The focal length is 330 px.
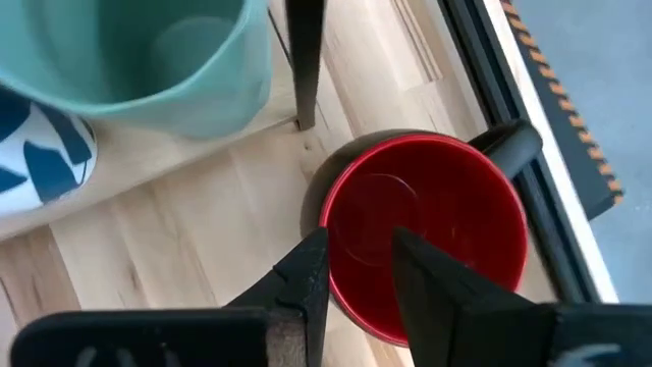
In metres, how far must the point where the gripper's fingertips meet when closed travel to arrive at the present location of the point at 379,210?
0.082

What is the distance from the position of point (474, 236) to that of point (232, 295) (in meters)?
0.167

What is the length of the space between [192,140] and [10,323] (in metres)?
0.190

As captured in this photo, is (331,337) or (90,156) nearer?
(90,156)

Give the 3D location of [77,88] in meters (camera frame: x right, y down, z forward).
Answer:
(-0.096, -0.037, 0.124)

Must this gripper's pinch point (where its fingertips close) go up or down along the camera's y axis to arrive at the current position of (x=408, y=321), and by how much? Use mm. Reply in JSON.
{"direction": "down", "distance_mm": 17}

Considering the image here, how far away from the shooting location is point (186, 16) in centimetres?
18.5

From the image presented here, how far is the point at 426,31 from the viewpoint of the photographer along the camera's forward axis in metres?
0.244

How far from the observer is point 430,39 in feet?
0.802

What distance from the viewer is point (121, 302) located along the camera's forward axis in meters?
0.231

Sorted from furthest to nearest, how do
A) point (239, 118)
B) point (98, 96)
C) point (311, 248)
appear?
point (239, 118)
point (98, 96)
point (311, 248)

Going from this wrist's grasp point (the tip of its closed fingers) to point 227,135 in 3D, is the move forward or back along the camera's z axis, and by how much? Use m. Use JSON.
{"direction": "forward", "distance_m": 0.079}

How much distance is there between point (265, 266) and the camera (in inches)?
9.29

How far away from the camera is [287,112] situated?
0.632 feet

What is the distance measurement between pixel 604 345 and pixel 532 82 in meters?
0.251

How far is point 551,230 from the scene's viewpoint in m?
0.229

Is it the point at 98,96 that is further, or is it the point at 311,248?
the point at 98,96

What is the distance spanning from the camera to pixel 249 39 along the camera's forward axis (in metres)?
0.105

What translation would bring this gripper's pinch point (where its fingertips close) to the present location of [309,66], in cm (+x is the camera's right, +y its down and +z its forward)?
(-1.9, -6.2, 1.3)

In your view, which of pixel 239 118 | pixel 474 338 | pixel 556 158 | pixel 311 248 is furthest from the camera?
pixel 556 158

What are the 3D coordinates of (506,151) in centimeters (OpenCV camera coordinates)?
(8.3, -1.6, 15.6)

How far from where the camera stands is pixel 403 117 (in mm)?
242

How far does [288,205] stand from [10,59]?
0.163 meters

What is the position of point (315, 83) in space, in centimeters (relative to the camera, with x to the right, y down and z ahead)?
(-0.7, -4.4, 14.3)

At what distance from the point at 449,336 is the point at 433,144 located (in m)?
0.087

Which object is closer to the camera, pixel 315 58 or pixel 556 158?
pixel 315 58

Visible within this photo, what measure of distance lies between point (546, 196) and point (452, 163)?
0.127 meters
